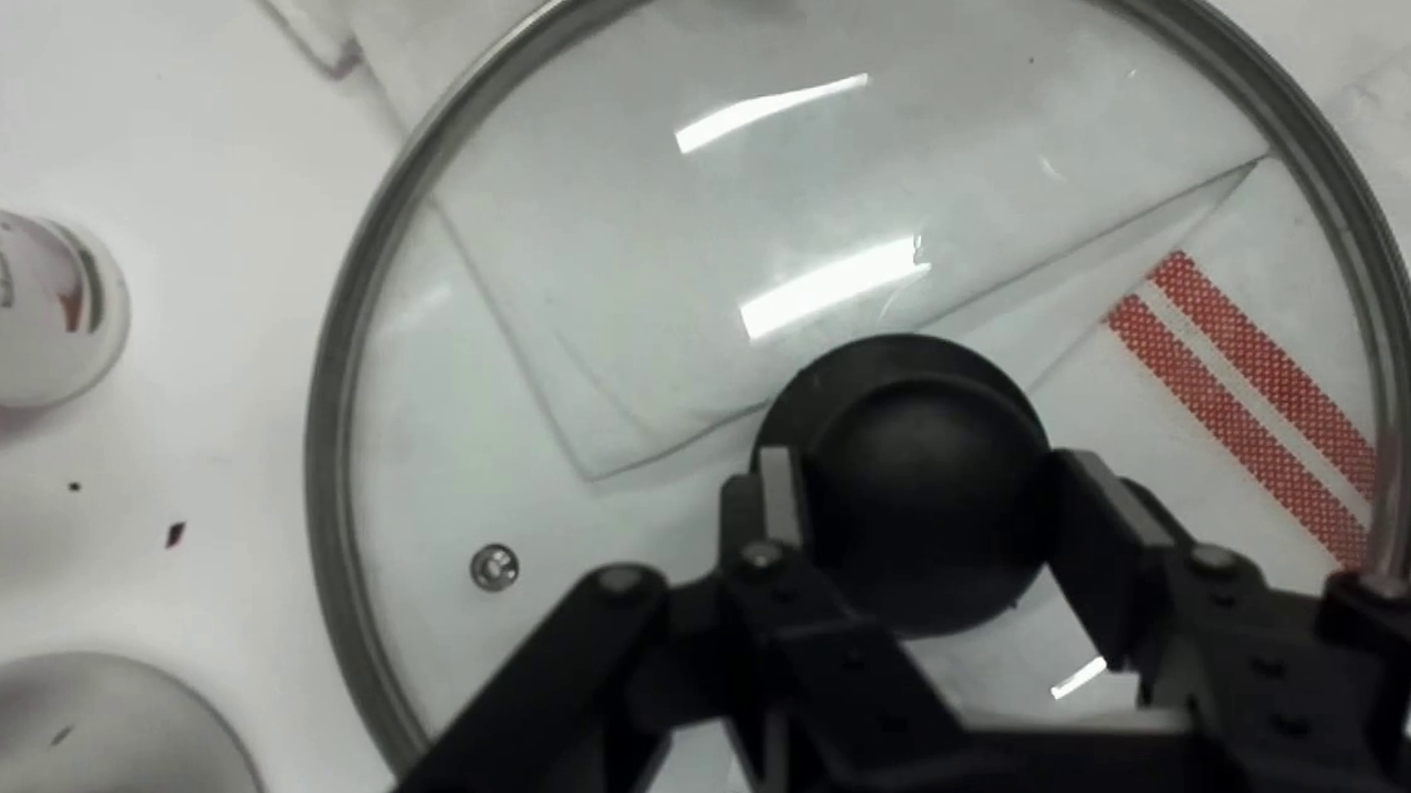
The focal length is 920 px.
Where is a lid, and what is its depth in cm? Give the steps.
Location: (778, 154)
Edge pixels: (313, 399), (1371, 196)
Apparent span = √((1371 − 313)² + (399 − 196)²) = 1077 px
True span ≈ 24.6 cm
Depth = focal length × true span ÷ apparent span = 920 × 24.6 ÷ 1077 = 21.0 cm
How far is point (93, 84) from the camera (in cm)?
21.9
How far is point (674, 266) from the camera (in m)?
0.215
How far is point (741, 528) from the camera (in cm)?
13.9
